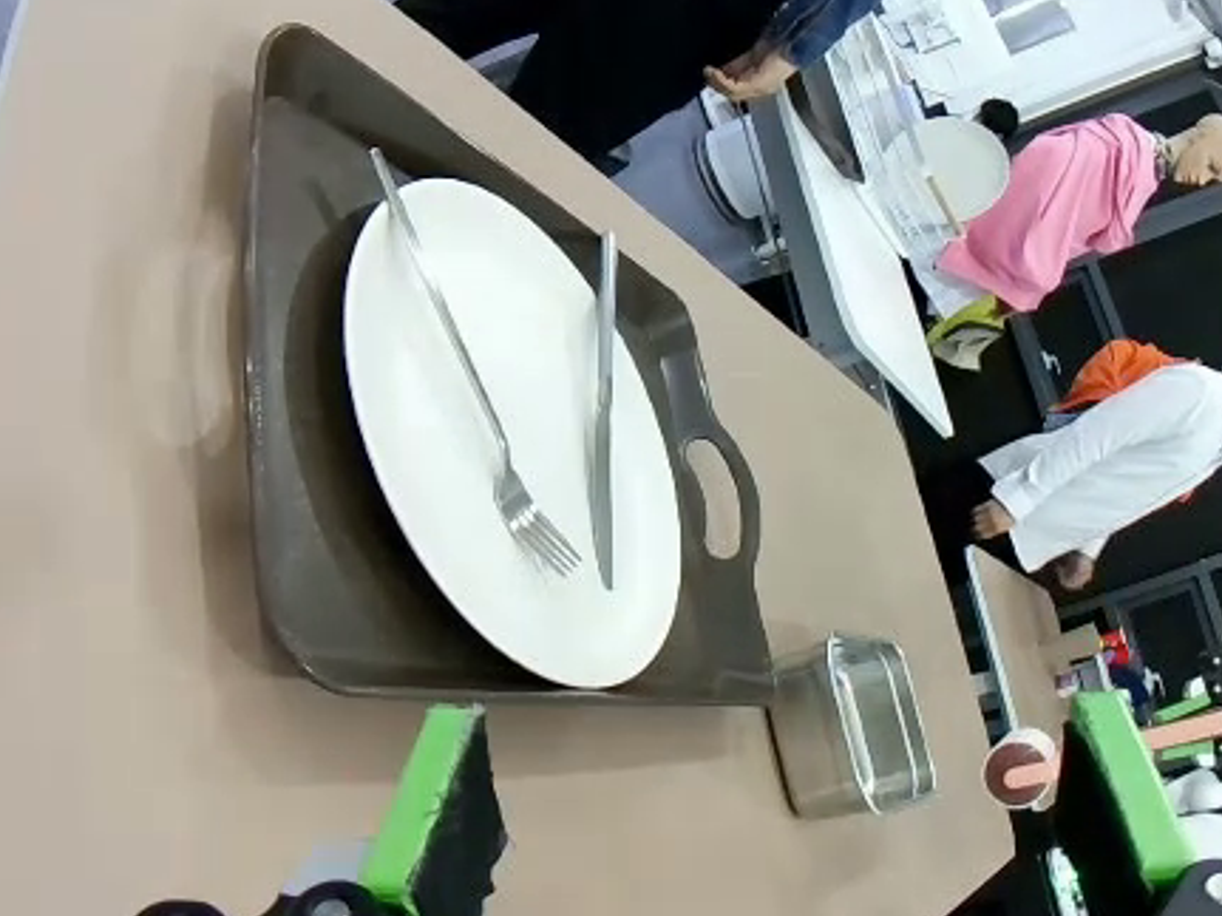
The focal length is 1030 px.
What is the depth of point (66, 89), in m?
0.290
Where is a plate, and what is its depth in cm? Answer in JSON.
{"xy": [523, 304], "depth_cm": 51.5}
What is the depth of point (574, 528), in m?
0.500
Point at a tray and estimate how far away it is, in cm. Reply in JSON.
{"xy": [352, 608], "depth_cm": 35.0}
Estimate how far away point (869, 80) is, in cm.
195.7
